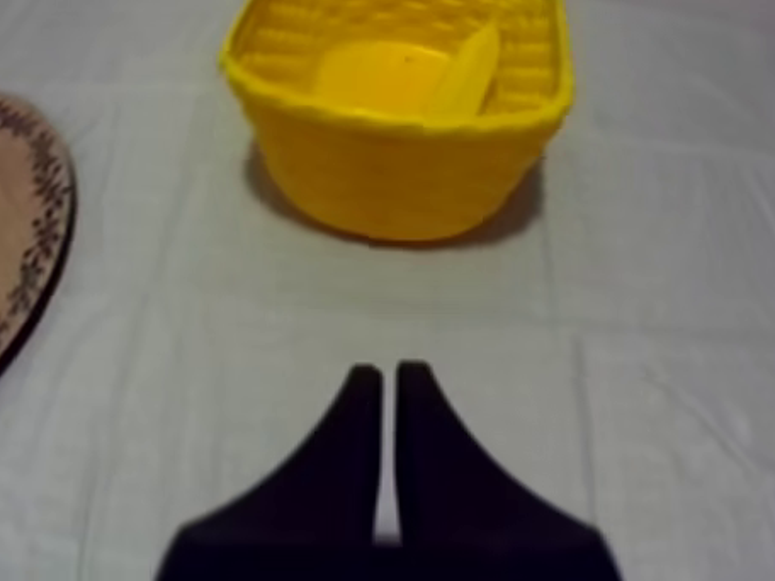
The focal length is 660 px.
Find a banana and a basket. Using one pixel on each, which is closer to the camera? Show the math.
Banana: at (466, 75), depth ≈ 46.8 cm
Basket: at (403, 172), depth ≈ 31.5 cm
Comparison: 31.5 < 46.8
Closer to the camera: basket
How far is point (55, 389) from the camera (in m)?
0.298
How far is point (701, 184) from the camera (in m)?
0.440
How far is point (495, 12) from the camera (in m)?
0.442
